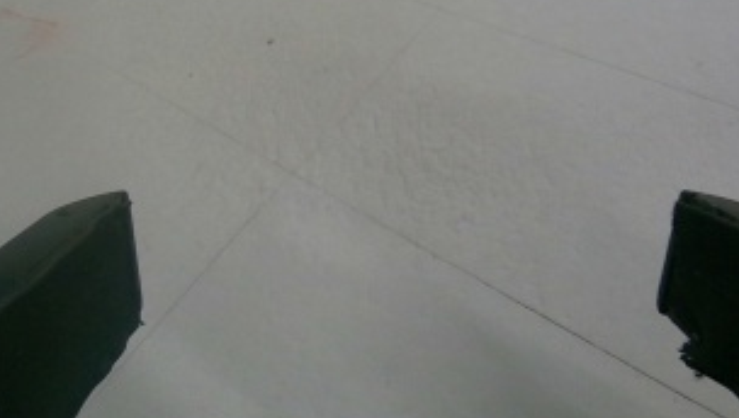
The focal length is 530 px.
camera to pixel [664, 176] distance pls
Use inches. About 6.3 in
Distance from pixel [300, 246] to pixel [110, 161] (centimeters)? About 8.2 cm
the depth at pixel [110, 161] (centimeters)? About 18.7 cm
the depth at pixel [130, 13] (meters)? About 0.231 m
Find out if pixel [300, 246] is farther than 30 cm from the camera No
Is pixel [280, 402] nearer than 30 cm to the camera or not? Yes
